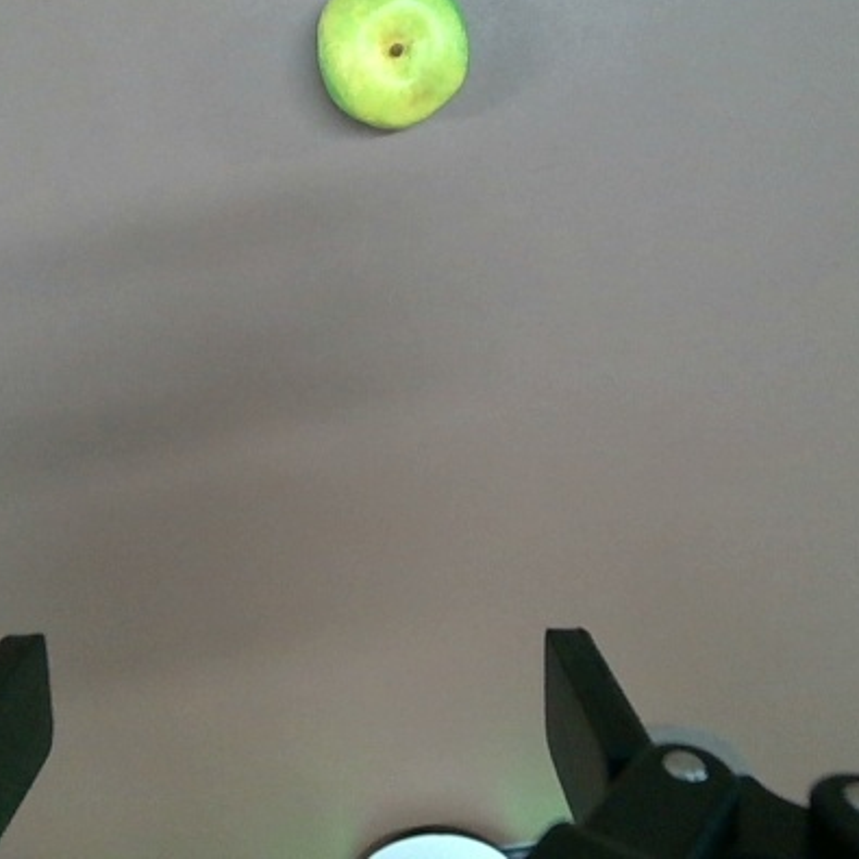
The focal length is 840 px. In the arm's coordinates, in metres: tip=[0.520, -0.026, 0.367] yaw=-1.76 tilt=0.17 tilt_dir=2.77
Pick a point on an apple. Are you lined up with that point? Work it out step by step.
Apple: at (394, 38)
Going straight down, the gripper lands at: (348, 267)
Offset right in the picture ≈ 0.027 m
Offset up in the picture ≈ 0.129 m
Picture right, in the arm's axes = (cos(yaw), sin(yaw)) = (cos(-1.76), sin(-1.76)) = (-0.188, -0.982)
Picture up, in the arm's axes = (-sin(yaw), cos(yaw)) = (0.982, -0.188)
Move = offset right × picture right + offset up × picture up = 0.027 × (-0.188, -0.982) + 0.129 × (0.982, -0.188) = (0.122, -0.051) m
Target = tip + move = (0.520, -0.026) + (0.122, -0.051) = (0.642, -0.077) m
Distance to move = √(0.122² + (-0.051)²) = 0.132 m
Lined up (within 0.02 m)? 0.132 ≥ 0.02, so no
